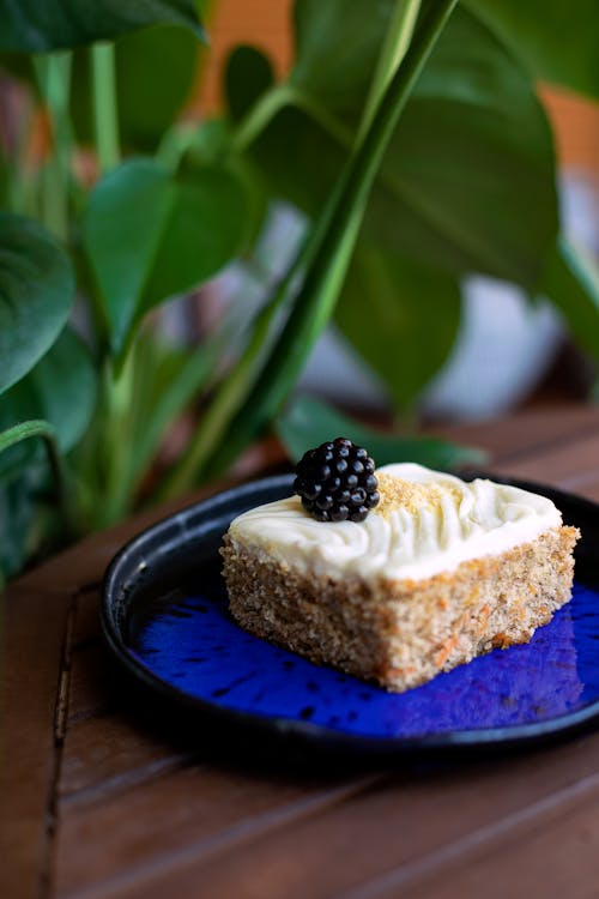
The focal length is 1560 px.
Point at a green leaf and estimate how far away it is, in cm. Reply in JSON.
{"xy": [471, 164], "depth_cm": 59.1}
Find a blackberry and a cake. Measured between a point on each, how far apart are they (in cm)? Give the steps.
Blackberry: pixel (337, 482), depth ≈ 42.4 cm
Cake: pixel (401, 575), depth ≈ 39.1 cm
Offset across the image ≈ 2.7 cm
Depth offset = 42.4 − 39.1 = 3.3 cm
Total distance = √(offset across the image² + depth offset²) = √(2.7² + 3.3²) = 4.3 cm
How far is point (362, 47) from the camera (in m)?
0.58
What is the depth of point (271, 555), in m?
0.42
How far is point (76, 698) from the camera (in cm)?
40.4
